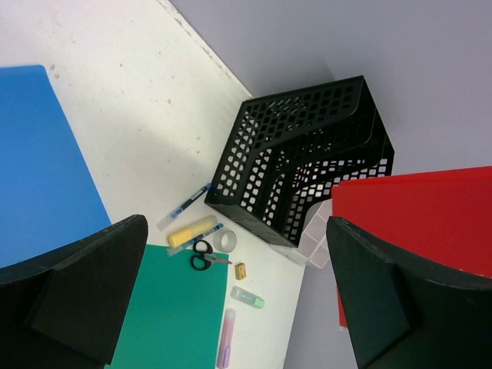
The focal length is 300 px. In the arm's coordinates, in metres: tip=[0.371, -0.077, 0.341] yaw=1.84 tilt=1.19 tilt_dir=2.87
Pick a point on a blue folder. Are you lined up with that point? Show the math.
Blue folder: pixel (51, 207)
Going straight down, the gripper lands at: (24, 209)
Offset right in the picture ≈ 0.029 m
Offset up in the picture ≈ 0.001 m
Picture right, in the arm's axes = (cos(yaw), sin(yaw)) = (cos(1.84), sin(1.84)) = (-0.266, 0.964)
Picture up, in the arm's axes = (-sin(yaw), cos(yaw)) = (-0.964, -0.266)
Move = offset right · picture right + offset up · picture up = 0.029 · (-0.266, 0.964) + 0.001 · (-0.964, -0.266) = (-0.009, 0.028) m
New position = tip + move = (0.371, -0.077) + (-0.009, 0.028) = (0.362, -0.049) m
Distance to move = √((-0.009)² + 0.028²) = 0.029 m
Lined up (within 0.02 m)? 0.029 ≥ 0.02, so no
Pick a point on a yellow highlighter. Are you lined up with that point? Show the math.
Yellow highlighter: pixel (177, 238)
Going straight down, the gripper lands at: (24, 209)
Offset right in the picture ≈ 0.225 m
Offset up in the picture ≈ -0.058 m
Picture right, in the arm's axes = (cos(yaw), sin(yaw)) = (cos(1.84), sin(1.84)) = (-0.266, 0.964)
Picture up, in the arm's axes = (-sin(yaw), cos(yaw)) = (-0.964, -0.266)
Move = offset right · picture right + offset up · picture up = 0.225 · (-0.266, 0.964) + (-0.058) · (-0.964, -0.266) = (-0.004, 0.232) m
New position = tip + move = (0.371, -0.077) + (-0.004, 0.232) = (0.367, 0.155) m
Distance to move = √((-0.004)² + 0.232²) = 0.232 m
Lined up (within 0.02 m)? 0.232 ≥ 0.02, so no
